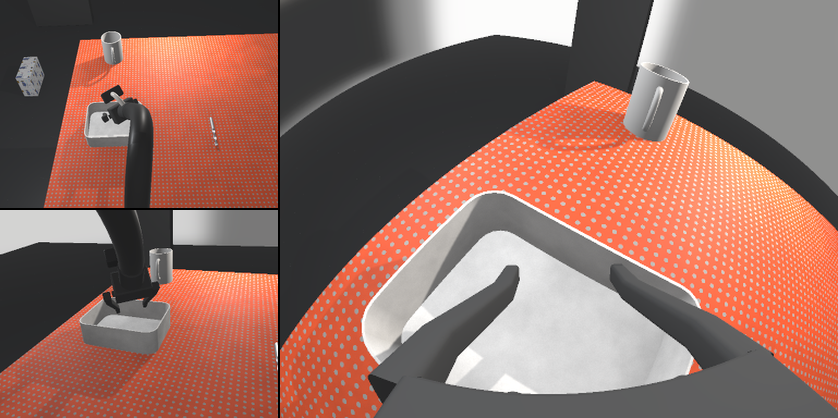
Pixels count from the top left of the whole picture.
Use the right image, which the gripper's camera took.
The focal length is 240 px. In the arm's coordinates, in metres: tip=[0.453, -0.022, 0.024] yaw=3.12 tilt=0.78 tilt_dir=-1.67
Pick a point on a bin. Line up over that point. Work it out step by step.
Bin: pixel (547, 312)
Going straight down, the gripper lands at: (558, 293)
Offset right in the picture ≈ -0.009 m
Offset up in the picture ≈ -0.017 m
Picture right, in the arm's axes = (cos(yaw), sin(yaw)) = (cos(3.12), sin(3.12)) = (-1.000, 0.022)
Picture up, in the arm's axes = (-sin(yaw), cos(yaw)) = (-0.022, -1.000)
Move = offset right × picture right + offset up × picture up = -0.009 × (-1.000, 0.022) + (-0.017) × (-0.022, -1.000) = (0.009, 0.017) m
New position = tip + move = (0.453, -0.022) + (0.009, 0.017) = (0.462, -0.005) m
Distance to move = √(0.009² + 0.017²) = 0.019 m
Already lined up (within 0.02 m)? 0.019 < 0.02, so yes
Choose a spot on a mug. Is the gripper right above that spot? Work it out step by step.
Mug: pixel (645, 97)
Going straight down, the gripper lands at: (558, 293)
Offset right in the picture ≈ 0.130 m
Offset up in the picture ≈ 0.265 m
Picture right, in the arm's axes = (cos(yaw), sin(yaw)) = (cos(3.12), sin(3.12)) = (-1.000, 0.022)
Picture up, in the arm's axes = (-sin(yaw), cos(yaw)) = (-0.022, -1.000)
Move = offset right × picture right + offset up × picture up = 0.130 × (-1.000, 0.022) + 0.265 × (-0.022, -1.000) = (-0.136, -0.262) m
New position = tip + move = (0.453, -0.022) + (-0.136, -0.262) = (0.317, -0.284) m
Distance to move = √((-0.136)² + (-0.262)²) = 0.295 m
Lined up (within 0.02 m)? 0.295 ≥ 0.02, so no
